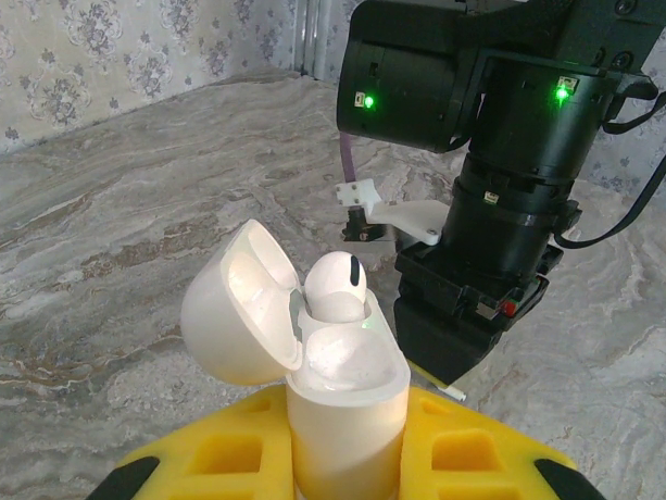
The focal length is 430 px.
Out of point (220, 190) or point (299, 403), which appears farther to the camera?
point (220, 190)

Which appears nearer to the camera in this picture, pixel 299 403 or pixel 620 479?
pixel 299 403

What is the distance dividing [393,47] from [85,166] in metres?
0.37

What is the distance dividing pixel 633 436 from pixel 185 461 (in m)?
0.33

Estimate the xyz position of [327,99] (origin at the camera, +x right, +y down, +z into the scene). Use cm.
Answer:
(-0.8, -22.6, 64.3)

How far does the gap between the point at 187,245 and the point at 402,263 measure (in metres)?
0.21

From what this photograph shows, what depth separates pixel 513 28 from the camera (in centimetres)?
17.4

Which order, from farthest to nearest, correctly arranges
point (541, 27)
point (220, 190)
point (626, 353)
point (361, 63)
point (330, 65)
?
1. point (330, 65)
2. point (220, 190)
3. point (626, 353)
4. point (361, 63)
5. point (541, 27)

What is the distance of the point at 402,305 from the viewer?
0.837ft

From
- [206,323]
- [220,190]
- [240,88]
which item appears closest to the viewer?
[206,323]

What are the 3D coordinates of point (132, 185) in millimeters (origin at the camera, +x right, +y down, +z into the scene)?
(-198, -64, 422)

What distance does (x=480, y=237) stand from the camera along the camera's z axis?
22.6cm

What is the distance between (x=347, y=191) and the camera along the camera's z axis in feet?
0.91

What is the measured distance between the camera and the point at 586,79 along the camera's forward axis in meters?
0.18

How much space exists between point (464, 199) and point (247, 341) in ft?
0.63

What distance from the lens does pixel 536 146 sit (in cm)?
19.6

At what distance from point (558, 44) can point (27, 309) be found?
355mm

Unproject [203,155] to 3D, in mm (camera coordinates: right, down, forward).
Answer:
(-145, -105, 479)

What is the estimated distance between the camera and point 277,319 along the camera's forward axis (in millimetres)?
70

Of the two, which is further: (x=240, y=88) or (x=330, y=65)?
(x=330, y=65)

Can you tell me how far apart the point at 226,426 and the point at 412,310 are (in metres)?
0.19

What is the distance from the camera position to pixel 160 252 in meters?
0.36

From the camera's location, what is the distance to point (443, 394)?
0.29 meters
